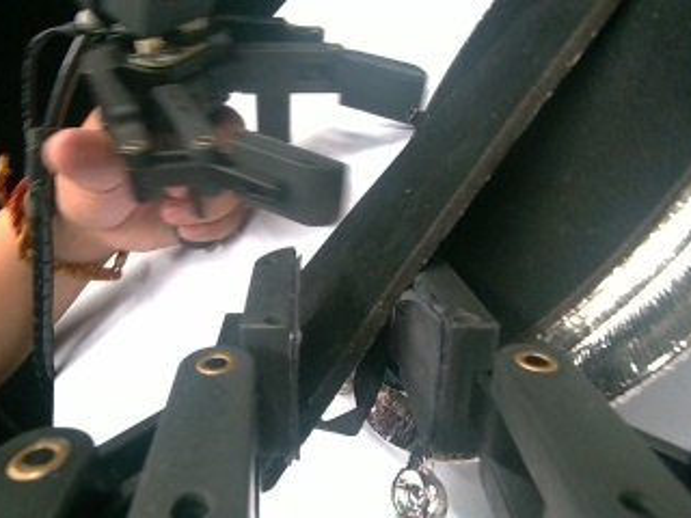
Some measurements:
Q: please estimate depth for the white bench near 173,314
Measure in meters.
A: 0.245 meters.
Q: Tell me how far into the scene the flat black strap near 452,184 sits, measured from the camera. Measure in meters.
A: 0.087 meters.
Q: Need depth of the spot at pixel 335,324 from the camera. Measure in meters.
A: 0.091 meters.
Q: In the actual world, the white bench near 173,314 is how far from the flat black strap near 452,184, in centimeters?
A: 19.8 centimeters.
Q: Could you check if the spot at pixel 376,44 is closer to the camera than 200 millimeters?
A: No.
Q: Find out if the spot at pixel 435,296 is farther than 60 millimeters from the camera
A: Yes.
